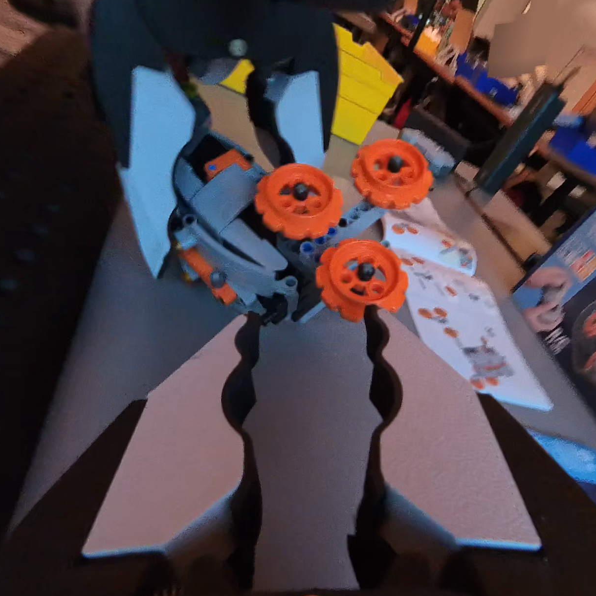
Q: Say how far pixel column 463, row 8 is from pixel column 196, row 188. Answer in millimeters.
A: about 3831mm
Q: From where this photo was taken, how far away is pixel column 371, row 538 (millimeters)?
A: about 168mm
Q: Depth to pixel column 474, row 103, please. Answer in millimeters.
A: about 2772mm
Q: Which is nearer in depth, pixel column 160, row 232 or pixel column 463, row 8?
A: pixel column 160, row 232
Q: Give the depth of pixel column 6, row 192 relative to the camera. Answer in millimeters.
A: about 222mm
Q: Compute the depth of pixel column 234, row 187 in camera coordinates. Answer in millimeters.
A: about 220mm
